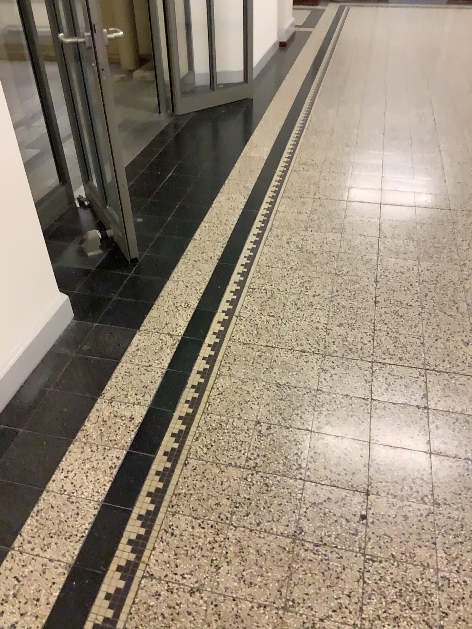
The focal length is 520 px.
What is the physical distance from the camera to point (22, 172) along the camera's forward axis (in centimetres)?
194

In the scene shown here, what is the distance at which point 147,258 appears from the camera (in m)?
2.75

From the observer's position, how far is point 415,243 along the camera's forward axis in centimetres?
282

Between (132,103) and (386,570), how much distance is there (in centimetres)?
445

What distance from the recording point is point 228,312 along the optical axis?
2.39 m

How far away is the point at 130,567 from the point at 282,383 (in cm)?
86

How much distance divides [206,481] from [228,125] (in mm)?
3371

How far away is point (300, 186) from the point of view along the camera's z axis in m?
3.38

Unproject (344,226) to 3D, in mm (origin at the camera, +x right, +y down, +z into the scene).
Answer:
(623, -467, 2979)

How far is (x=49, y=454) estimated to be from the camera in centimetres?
178

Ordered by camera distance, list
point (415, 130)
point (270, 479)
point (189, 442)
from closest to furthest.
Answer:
point (270, 479)
point (189, 442)
point (415, 130)

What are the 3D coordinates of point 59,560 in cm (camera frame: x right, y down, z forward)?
(-50, 72, 150)

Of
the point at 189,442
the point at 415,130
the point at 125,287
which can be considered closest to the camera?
the point at 189,442

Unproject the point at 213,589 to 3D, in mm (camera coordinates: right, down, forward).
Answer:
(-58, 777, 1437)

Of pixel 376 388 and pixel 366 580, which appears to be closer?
pixel 366 580

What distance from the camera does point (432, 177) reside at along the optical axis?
3.47 m

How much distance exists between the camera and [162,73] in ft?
14.0

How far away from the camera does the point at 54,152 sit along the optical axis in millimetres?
3027

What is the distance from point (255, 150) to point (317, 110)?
3.48 feet

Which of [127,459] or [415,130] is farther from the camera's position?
[415,130]

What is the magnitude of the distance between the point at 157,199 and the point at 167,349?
1377mm

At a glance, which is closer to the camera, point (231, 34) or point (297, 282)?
point (297, 282)

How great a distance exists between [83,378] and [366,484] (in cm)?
113
